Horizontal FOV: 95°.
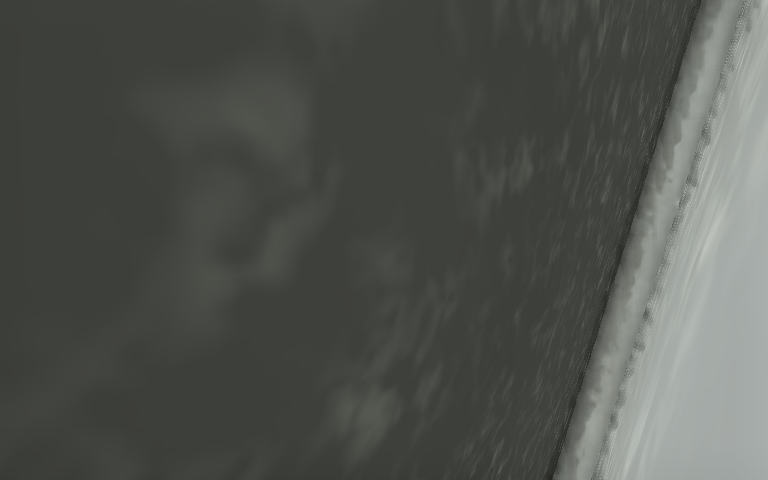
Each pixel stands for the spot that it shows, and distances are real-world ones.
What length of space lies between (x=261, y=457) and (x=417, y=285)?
118 mm

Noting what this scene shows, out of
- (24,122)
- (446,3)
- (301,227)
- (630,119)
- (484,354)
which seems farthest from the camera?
(630,119)

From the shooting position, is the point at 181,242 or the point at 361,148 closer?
the point at 181,242

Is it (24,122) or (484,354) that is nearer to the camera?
(24,122)

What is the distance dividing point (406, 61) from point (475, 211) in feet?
0.410

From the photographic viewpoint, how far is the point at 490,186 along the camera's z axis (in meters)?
0.262

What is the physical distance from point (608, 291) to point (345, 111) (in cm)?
145.5

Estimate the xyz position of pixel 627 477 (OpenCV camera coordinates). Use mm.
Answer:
(94, 92, 135)

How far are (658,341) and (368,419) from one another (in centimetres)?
17.1

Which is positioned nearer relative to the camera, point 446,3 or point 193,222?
point 193,222

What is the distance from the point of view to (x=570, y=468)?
1.394 metres

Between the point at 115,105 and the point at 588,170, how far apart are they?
1.862 feet

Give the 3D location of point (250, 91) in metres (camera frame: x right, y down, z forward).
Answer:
(-0.041, -0.046, 0.108)

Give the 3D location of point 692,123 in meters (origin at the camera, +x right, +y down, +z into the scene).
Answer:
(1.132, -0.427, 1.287)

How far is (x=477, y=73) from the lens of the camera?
8.21 inches

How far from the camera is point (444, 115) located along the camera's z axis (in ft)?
0.632

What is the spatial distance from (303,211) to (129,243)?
0.186 feet

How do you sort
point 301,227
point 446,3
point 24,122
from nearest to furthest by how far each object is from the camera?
1. point 24,122
2. point 301,227
3. point 446,3

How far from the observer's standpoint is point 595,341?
139.1cm

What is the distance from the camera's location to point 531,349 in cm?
51.4

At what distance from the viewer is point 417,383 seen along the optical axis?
0.249 meters

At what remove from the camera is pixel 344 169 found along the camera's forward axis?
0.146 m

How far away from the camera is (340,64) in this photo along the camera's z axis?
0.131 m
